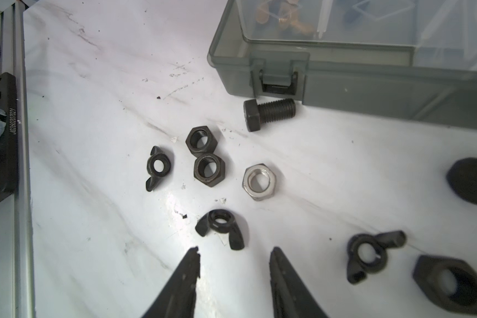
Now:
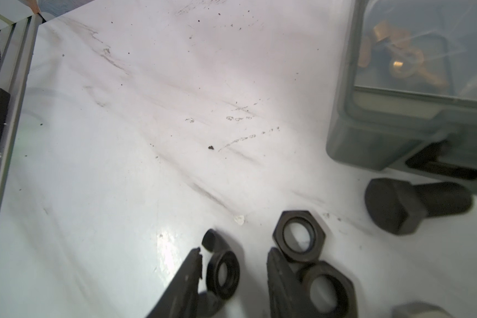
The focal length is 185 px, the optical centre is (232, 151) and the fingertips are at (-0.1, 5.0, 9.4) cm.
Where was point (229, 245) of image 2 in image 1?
[164, 152]
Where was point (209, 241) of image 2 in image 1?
[152, 151]
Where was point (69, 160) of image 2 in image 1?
[67, 119]
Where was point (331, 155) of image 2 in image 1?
[227, 91]
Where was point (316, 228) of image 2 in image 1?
[208, 134]
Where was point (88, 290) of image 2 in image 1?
[89, 188]
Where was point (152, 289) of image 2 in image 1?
[125, 183]
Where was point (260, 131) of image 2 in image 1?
[191, 82]
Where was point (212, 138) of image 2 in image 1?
[159, 91]
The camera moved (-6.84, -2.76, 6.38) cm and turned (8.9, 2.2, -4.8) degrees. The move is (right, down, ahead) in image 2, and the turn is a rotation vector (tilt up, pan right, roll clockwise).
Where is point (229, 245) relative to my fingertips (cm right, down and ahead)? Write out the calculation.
Match in image 1: (164, 152)
Lens distortion: small
With the camera's turn undone = (164, 152) rotated by (-8.9, -2.2, 4.8) degrees = (154, 175)
Parallax in x = 154 − 229 = -75 px
Pixels from centre = 154 − 232 = -78 px
Depth = (focal length × move right − pixels from centre × move ahead) / parallax = (185 × (-6.84) − (-78) × 6.38) / (-75) = (-1265.4 − (-497.64)) / (-75) = -767.76 / (-75) = 10.2 cm
Right of the camera ≈ -0.1 cm
Down from the camera ≈ 4.9 cm
Offset = (right, down, depth) − fingertips = (-0.1, 4.9, 10.2) − (-0.1, 5.0, 9.4) = (0.0, -0.1, 0.8) cm
Between the fingers? maybe
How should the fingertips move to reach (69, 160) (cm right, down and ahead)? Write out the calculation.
Match in image 1: (67, 119)
Lens distortion: small, but non-square pixels can throw off triangulation
Depth by eye ≈ 16.3 cm
Right of the camera = (x − centre x) × depth / focal length = (69 − 232) × 16.3 / 185 = -14.4 cm
Down from the camera = (y − centre y) × depth / focal length = (160 − 151) × 16.3 / 185 = 0.8 cm
Offset = (right, down, depth) − fingertips = (-14.4, 0.8, 16.3) − (-0.1, 5.0, 9.4) = (-14.3, -4.2, 6.9) cm
Between the fingers? no
